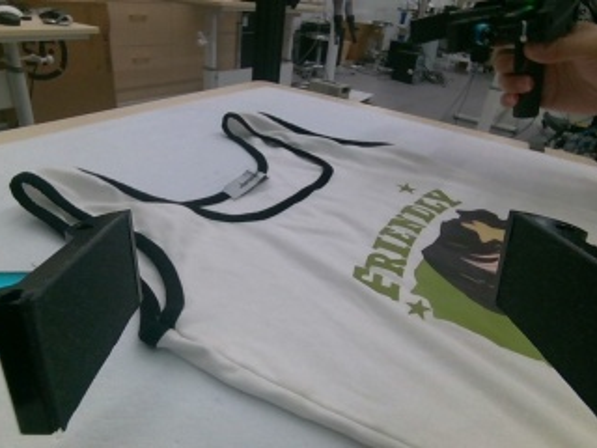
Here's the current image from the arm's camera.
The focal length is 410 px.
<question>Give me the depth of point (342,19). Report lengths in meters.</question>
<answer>around 3.538m</answer>
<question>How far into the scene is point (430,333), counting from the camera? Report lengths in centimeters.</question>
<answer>around 21.2cm</answer>
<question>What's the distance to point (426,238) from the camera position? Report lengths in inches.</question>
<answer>around 11.7in</answer>
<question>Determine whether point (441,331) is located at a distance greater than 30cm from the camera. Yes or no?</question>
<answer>no</answer>
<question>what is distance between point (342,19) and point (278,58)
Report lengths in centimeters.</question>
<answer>around 240.1cm</answer>
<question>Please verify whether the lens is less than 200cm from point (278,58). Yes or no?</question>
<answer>yes</answer>
